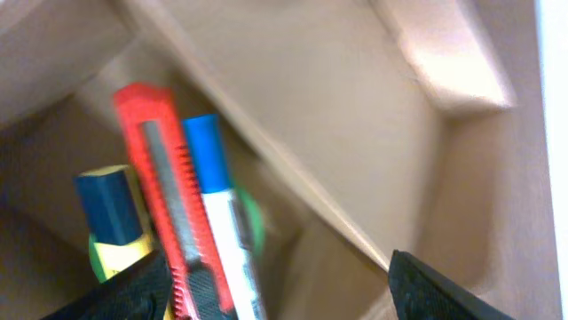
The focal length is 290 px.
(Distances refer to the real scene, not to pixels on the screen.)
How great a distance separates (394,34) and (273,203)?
0.17 metres

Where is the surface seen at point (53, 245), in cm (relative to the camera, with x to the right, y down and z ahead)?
(-14.5, 5.5, 18.1)

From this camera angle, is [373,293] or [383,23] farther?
[383,23]

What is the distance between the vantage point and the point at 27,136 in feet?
0.56

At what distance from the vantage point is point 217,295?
162 millimetres

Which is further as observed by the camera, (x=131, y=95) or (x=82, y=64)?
(x=82, y=64)

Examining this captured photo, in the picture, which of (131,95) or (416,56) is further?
(416,56)

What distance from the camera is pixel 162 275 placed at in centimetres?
8.9

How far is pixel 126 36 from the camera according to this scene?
0.581 feet

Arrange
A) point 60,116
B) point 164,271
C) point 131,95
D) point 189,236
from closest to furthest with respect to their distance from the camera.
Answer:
point 164,271
point 131,95
point 189,236
point 60,116

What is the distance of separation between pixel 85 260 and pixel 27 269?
3.6 centimetres

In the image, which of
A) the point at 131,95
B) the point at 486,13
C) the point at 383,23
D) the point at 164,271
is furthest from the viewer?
the point at 486,13

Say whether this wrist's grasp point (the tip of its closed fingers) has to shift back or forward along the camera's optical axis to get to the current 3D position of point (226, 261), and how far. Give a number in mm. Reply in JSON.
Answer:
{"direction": "forward", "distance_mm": 64}

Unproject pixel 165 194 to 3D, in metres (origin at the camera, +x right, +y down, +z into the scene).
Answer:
(-0.060, 0.018, 0.149)

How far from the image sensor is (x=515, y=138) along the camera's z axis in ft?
1.00

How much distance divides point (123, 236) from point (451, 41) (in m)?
0.29

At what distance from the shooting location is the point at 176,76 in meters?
0.19

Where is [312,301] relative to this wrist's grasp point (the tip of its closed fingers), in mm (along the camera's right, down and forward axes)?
(20, 55, 85)

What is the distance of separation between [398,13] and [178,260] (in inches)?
9.62

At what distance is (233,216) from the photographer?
153mm

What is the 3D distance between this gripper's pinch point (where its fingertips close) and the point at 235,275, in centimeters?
7.6

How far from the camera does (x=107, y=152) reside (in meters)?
0.19

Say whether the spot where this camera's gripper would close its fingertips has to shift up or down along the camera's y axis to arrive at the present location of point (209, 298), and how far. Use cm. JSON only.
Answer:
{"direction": "down", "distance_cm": 4.3}

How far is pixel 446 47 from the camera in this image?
253 millimetres

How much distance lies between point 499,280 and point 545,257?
81 mm

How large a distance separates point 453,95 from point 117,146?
0.28 metres

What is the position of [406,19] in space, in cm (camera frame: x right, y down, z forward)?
(10.5, -11.6, 23.8)
